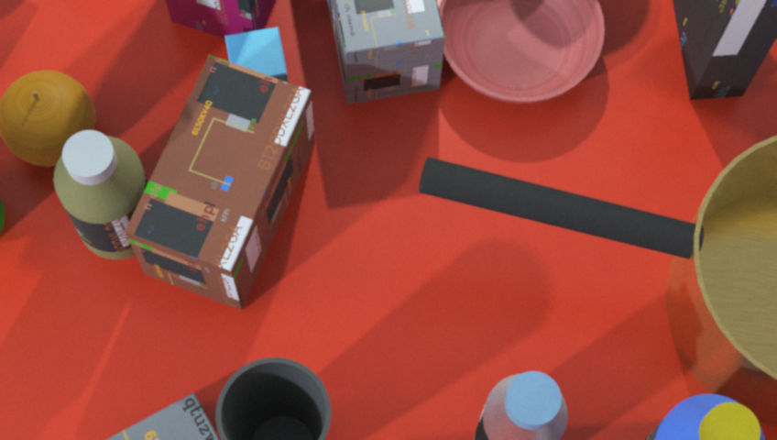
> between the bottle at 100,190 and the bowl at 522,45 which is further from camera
the bowl
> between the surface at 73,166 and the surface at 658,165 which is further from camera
the surface at 658,165
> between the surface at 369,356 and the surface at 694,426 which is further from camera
the surface at 369,356
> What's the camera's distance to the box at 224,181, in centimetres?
86.4 cm
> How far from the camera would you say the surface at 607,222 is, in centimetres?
83.8 cm
